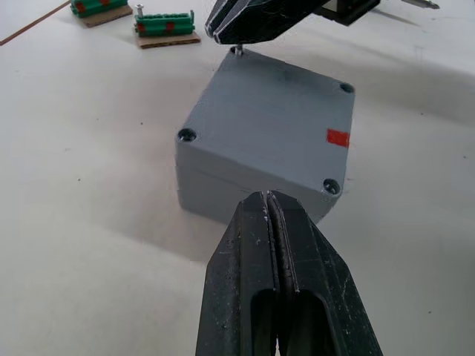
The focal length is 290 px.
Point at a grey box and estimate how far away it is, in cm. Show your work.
Position in the image: (268, 126)
Edge pixels: (187, 120), (344, 172)
Span in the image = √((344 − 187)² + (172 − 120)²) = 165 px
True span ≈ 6.9 cm
Depth = focal length × true span / span in the image = 290 × 6.9 / 165 = 12.1 cm
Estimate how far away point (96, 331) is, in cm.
12.6
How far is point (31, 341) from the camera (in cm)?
12.1
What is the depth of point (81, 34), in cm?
23.6
